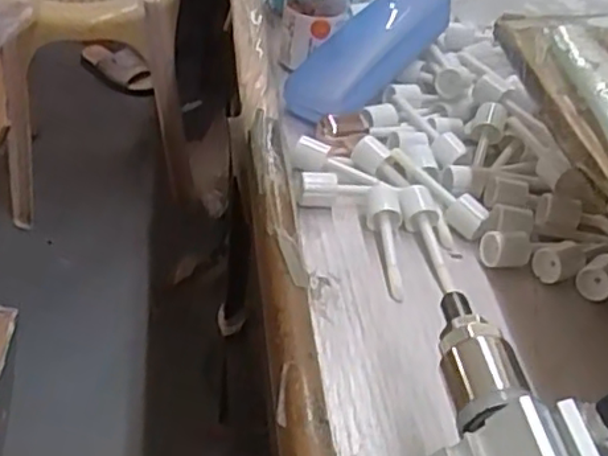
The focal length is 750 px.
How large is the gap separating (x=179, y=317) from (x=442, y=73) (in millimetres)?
932

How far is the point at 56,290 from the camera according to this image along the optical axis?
4.928ft

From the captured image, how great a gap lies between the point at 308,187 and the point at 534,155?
155 millimetres

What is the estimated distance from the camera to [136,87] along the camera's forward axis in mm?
1920

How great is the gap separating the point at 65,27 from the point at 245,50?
0.803 m

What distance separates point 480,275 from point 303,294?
0.108 meters

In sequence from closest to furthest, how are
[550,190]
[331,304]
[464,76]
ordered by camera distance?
[331,304] < [550,190] < [464,76]

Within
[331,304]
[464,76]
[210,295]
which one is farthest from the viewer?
[210,295]

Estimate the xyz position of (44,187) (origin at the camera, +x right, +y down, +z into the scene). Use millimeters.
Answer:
(-545, -84, 1597)

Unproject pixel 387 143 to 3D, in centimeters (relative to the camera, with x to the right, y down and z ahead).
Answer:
(5.5, -5.4, 49.4)

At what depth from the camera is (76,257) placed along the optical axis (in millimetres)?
1486

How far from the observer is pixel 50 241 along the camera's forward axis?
58.90 inches

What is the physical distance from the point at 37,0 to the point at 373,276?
42.41 inches

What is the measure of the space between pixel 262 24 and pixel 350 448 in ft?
1.335

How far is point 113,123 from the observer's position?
194.1 centimetres

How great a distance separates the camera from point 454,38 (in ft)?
1.962

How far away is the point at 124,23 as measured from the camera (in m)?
1.288

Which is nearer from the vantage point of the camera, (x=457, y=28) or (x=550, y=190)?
(x=550, y=190)

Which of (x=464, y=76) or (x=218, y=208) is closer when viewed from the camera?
(x=464, y=76)

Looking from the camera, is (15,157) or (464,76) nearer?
(464,76)

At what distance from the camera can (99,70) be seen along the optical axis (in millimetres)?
1987

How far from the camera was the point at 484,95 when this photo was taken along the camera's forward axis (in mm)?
530

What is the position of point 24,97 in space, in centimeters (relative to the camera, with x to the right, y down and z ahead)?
(-52.2, -24.2, 143.0)
